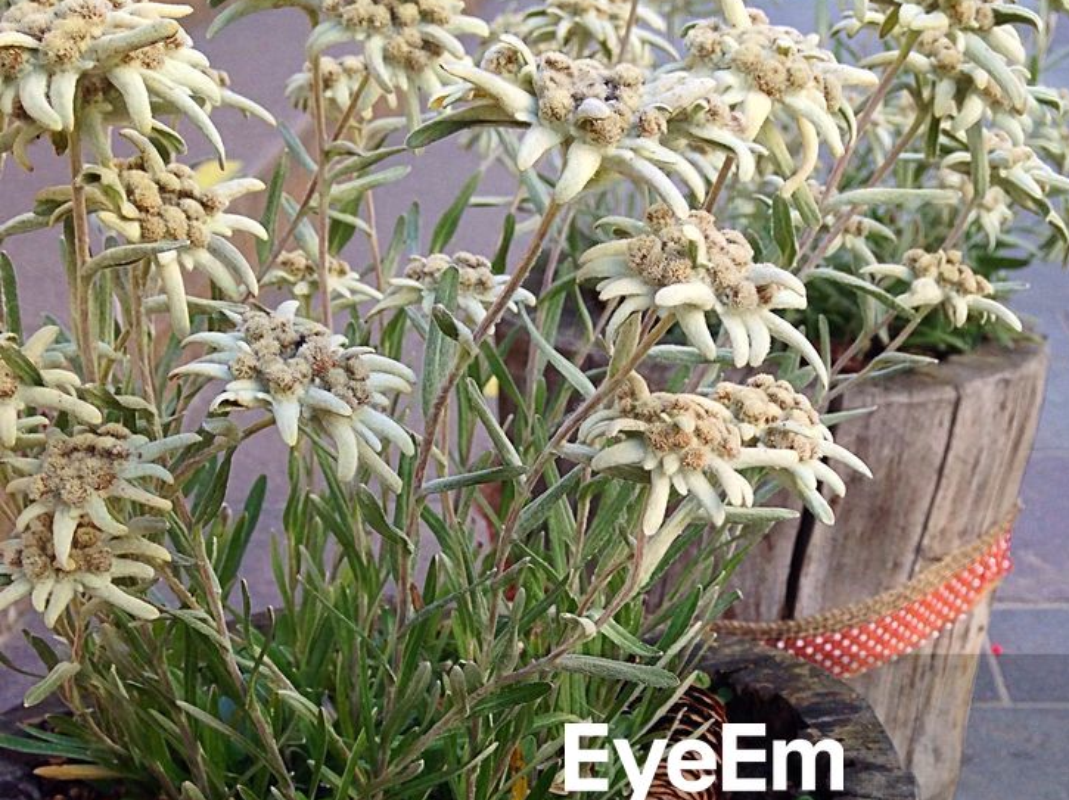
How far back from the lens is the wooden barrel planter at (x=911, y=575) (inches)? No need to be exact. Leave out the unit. 54
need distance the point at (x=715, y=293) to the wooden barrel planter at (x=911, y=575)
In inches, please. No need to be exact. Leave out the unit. 20
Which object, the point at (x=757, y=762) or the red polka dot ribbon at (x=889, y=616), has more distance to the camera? red polka dot ribbon at (x=889, y=616)
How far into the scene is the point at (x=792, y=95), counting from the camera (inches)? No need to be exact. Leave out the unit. 35
